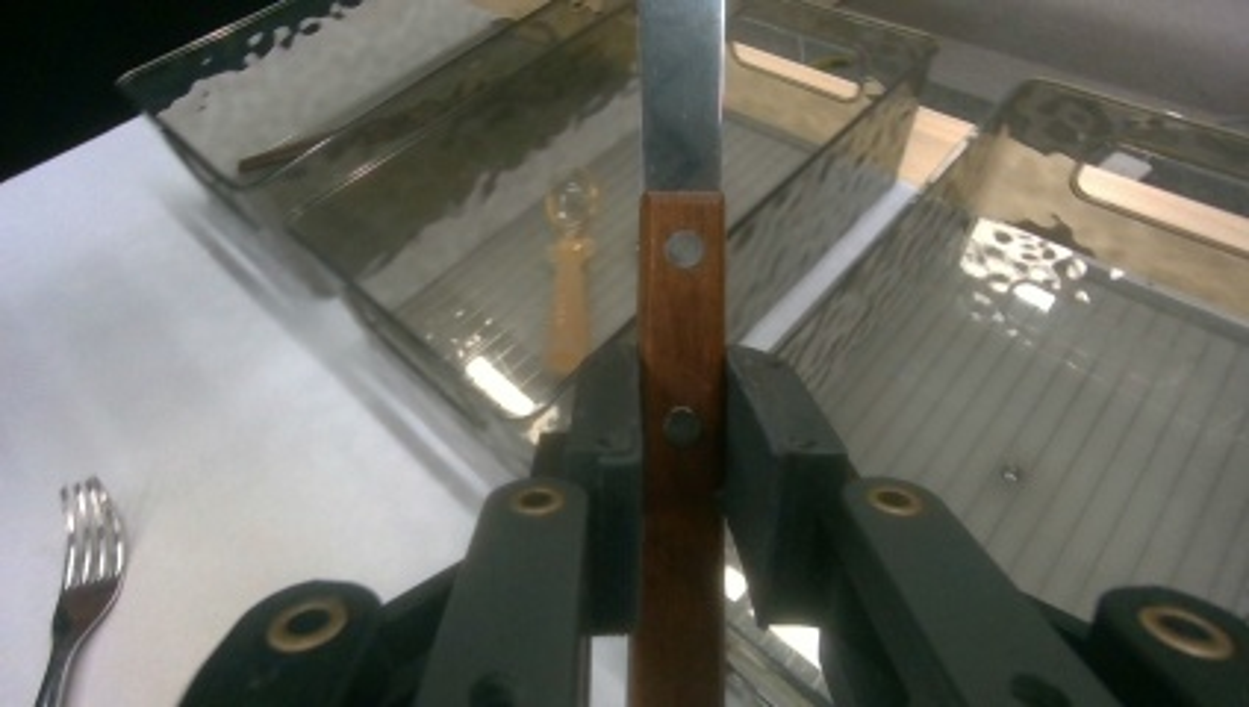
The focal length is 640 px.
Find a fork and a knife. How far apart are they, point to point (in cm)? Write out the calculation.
Fork: at (92, 522), depth ≈ 27.4 cm
Knife: at (678, 634), depth ≈ 8.6 cm
Gap across the image ≈ 23.9 cm
Depth gap = 27.4 - 8.6 = 18.8 cm
Distance = sqrt(gap across the image^2 + depth gap^2) = sqrt(23.9^2 + 18.8^2) = 30.4 cm
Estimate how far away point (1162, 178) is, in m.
0.260
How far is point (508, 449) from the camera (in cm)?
23.2
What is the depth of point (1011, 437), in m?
0.253
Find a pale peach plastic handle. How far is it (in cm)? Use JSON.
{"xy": [570, 251], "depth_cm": 32.4}
